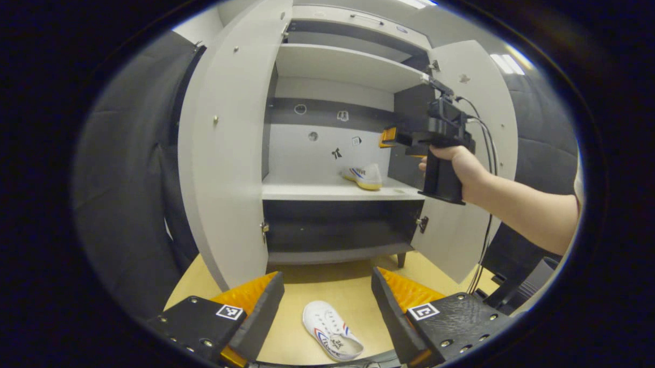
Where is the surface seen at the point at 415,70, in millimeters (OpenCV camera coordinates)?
(308, -460, 413)

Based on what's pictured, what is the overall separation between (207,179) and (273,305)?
0.143 metres

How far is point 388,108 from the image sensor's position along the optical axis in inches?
27.05

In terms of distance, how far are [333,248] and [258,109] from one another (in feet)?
1.558

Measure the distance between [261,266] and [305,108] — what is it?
646mm

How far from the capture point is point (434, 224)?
43.4 centimetres

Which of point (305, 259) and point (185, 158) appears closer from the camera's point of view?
point (185, 158)

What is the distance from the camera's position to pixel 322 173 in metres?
0.723

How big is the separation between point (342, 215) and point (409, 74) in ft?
2.356

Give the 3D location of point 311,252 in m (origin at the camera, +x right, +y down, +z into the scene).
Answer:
(-0.048, 0.230, 0.467)

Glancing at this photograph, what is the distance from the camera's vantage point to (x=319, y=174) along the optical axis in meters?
0.716

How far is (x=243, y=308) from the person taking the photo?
73 mm

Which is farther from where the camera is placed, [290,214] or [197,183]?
[290,214]

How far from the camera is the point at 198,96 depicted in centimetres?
9.2

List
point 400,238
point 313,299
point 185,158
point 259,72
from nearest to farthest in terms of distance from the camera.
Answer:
point 185,158 < point 259,72 < point 313,299 < point 400,238

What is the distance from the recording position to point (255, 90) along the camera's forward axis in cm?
25.4

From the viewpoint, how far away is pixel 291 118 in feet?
2.078

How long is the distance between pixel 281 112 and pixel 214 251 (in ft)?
2.076

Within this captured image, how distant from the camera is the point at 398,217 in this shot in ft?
2.052

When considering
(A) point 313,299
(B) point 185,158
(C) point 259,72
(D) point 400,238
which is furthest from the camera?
(D) point 400,238

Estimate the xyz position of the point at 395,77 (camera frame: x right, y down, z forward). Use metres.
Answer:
(0.259, -0.465, 0.498)

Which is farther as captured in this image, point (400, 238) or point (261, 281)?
point (400, 238)

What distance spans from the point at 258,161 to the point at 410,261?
0.674m
